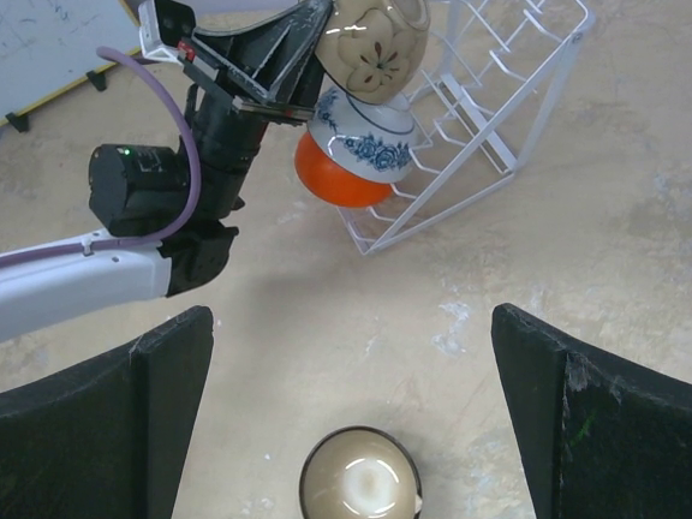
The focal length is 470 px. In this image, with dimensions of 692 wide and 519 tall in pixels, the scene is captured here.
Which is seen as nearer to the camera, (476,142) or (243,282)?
(476,142)

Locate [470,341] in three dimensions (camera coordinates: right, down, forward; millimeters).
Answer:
(129, 85, 487)

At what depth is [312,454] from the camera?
437mm

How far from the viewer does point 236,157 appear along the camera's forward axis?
391 millimetres

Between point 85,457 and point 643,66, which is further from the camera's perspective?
point 643,66

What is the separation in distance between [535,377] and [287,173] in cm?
53.2

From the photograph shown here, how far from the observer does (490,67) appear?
580 millimetres

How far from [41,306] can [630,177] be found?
0.561m

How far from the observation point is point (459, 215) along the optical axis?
532 mm

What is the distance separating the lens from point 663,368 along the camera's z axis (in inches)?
17.09

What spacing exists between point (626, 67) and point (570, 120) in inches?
3.63

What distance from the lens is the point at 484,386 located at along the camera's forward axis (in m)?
0.471

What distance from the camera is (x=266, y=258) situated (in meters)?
0.579

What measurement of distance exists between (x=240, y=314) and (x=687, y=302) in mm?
472

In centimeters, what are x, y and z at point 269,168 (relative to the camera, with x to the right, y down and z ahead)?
(-9.9, -11.8, 61.8)

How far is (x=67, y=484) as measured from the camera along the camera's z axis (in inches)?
3.14

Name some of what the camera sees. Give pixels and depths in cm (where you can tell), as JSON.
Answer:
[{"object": "blue-patterned bowl", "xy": [364, 131], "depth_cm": 42.0}, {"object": "orange bowl", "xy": [335, 179], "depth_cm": 45.0}, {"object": "white wire dish rack", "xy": [508, 77]}]

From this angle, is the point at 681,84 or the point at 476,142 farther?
the point at 681,84
